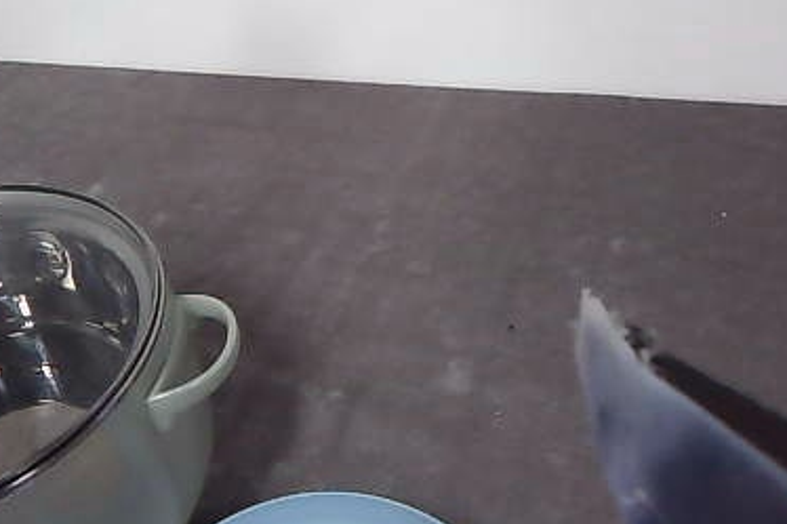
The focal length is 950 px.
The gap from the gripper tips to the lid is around 44.0 centimeters.
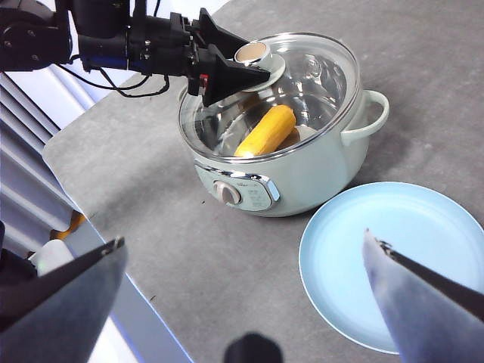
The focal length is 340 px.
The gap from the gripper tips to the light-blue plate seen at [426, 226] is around 33.4 centimeters.
